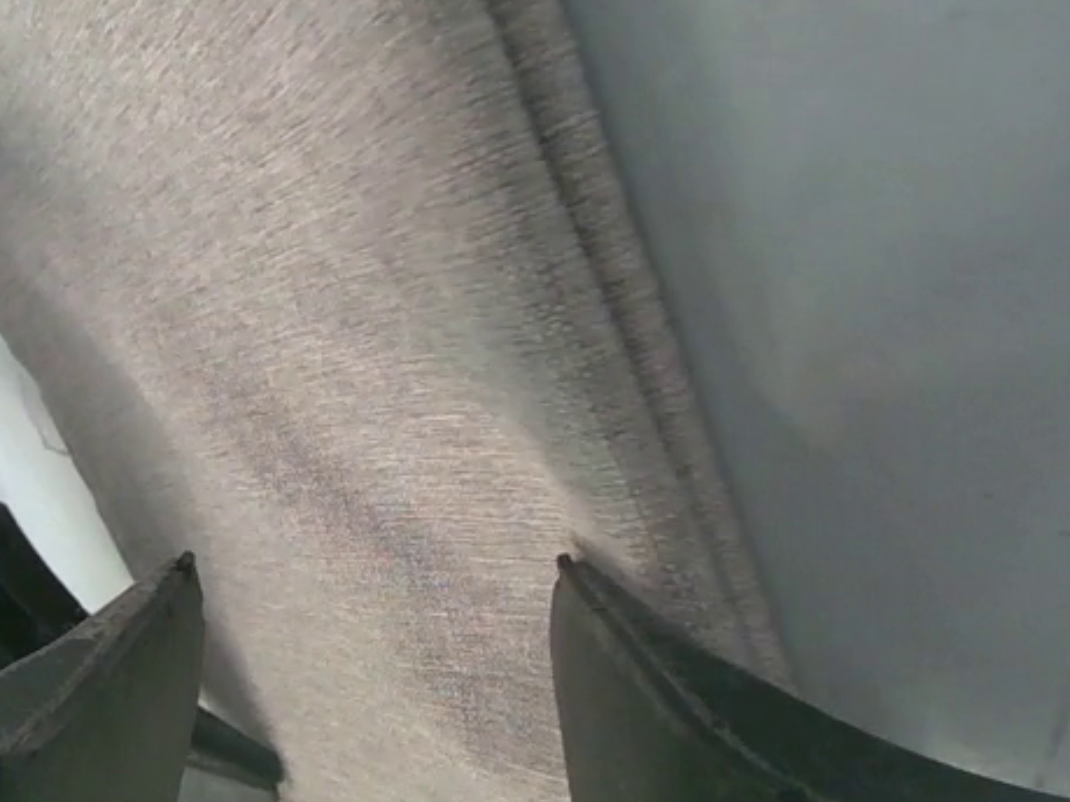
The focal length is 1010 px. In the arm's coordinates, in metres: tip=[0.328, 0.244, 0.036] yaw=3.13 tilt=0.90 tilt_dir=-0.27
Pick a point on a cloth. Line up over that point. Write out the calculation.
Cloth: at (243, 141)
Spot straight below the gripper: (480, 514)
Offset right in the picture ≈ -0.055 m
Offset up in the picture ≈ 0.045 m
Picture right, in the arm's axes = (cos(yaw), sin(yaw)) = (cos(3.13), sin(3.13)) = (-1.000, 0.012)
Picture up, in the arm's axes = (-sin(yaw), cos(yaw)) = (-0.012, -1.000)
Move = offset right × picture right + offset up × picture up = -0.055 × (-1.000, 0.012) + 0.045 × (-0.012, -1.000) = (0.054, -0.046) m
Goal = tip + move = (0.328, 0.244) + (0.054, -0.046) = (0.382, 0.198) m
Distance to move = √(0.054² + (-0.046)²) = 0.071 m
Already lined up (within 0.02 m)? 0.071 ≥ 0.02, so no
